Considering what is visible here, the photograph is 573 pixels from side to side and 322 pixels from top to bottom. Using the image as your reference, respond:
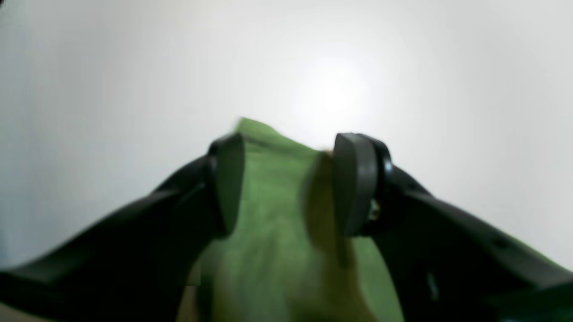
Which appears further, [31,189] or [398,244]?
[31,189]

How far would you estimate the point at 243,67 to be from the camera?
0.136 meters

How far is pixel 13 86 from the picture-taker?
0.421 feet

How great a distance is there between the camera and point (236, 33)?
13.7 centimetres

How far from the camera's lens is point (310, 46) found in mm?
138

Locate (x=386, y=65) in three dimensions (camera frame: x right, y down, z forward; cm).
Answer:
(5.5, -5.7, 14.0)

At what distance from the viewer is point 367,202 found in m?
0.084

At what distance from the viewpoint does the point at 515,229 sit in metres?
0.135

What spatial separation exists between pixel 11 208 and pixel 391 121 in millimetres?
210

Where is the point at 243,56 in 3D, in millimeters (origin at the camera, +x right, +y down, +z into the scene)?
(-27, -60, 136)

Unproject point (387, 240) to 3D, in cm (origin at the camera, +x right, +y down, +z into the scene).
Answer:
(3.3, 2.6, 8.3)

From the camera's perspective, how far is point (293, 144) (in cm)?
13.4

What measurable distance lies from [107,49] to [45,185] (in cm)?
8.0

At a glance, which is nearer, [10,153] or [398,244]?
[398,244]

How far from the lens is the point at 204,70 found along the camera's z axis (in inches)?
5.29

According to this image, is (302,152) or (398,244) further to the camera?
(302,152)

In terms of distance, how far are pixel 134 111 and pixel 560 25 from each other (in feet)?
0.848

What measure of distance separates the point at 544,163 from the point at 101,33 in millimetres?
262

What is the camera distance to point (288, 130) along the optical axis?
0.134 meters

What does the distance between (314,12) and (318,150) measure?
8.0 cm

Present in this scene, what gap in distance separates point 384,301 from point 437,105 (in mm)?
110
